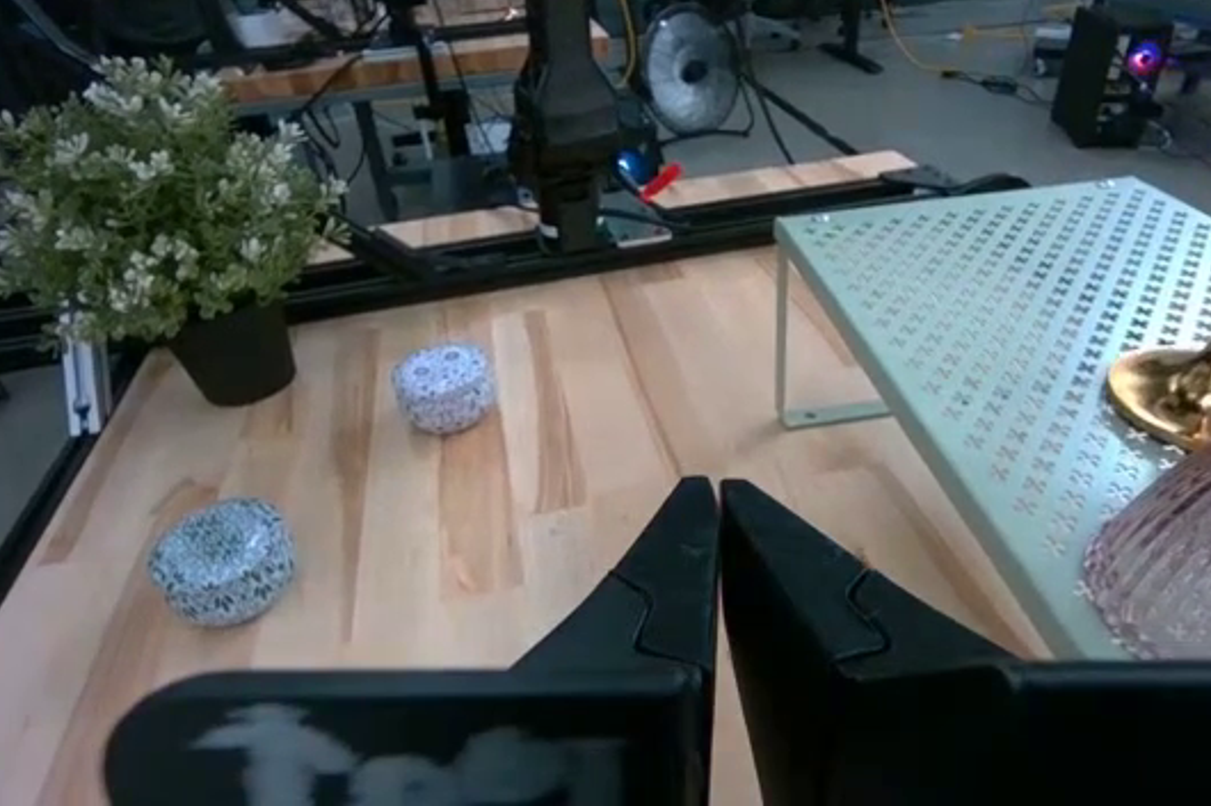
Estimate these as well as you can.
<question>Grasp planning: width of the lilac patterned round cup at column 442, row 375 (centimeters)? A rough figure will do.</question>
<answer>approximately 6 centimeters</answer>
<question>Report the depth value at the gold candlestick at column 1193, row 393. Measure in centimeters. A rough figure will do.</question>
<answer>approximately 25 centimeters</answer>
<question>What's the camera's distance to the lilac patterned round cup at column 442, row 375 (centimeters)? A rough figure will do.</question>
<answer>approximately 48 centimeters</answer>
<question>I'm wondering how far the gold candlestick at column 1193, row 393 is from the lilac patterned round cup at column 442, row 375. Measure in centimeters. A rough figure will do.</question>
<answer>approximately 39 centimeters</answer>
